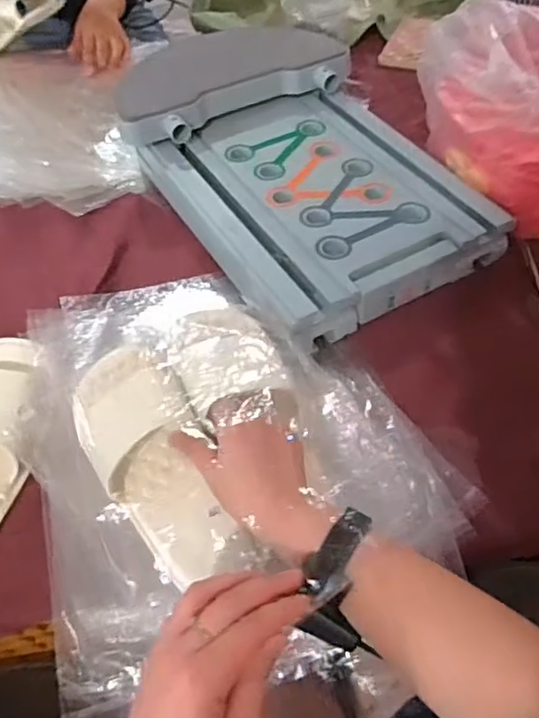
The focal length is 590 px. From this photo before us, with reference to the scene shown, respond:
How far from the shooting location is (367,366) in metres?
0.639

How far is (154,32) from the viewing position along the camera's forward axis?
4.427 ft

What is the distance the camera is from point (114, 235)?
31.71 inches

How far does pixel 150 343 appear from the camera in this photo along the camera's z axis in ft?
1.900

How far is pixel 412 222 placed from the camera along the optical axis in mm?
687

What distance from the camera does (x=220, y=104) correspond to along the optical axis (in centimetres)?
82.9

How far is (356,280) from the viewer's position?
625 millimetres

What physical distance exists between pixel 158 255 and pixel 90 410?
0.301m

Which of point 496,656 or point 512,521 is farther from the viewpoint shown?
point 512,521

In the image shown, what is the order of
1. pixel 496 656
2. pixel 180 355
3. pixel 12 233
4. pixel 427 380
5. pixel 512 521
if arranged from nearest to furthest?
pixel 496 656 < pixel 512 521 < pixel 180 355 < pixel 427 380 < pixel 12 233

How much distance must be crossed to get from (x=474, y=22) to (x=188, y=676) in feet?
2.471

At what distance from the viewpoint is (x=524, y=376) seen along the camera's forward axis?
60.5cm

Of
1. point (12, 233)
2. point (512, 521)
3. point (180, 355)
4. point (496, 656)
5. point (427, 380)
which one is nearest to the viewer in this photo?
point (496, 656)

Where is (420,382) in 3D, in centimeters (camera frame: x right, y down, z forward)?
(16.2, 2.5, 62.9)

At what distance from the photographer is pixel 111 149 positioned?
897 millimetres

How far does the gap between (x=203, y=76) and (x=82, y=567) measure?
0.639 m

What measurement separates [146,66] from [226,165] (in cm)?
18.0

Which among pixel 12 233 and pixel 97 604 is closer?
pixel 97 604

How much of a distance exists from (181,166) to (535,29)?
0.458m

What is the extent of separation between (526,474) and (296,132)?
54.9 centimetres

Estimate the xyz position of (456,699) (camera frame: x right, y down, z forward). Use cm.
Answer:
(11.5, 20.9, 35.7)

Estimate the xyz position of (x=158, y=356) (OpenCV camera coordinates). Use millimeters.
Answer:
(-104, -2, 568)
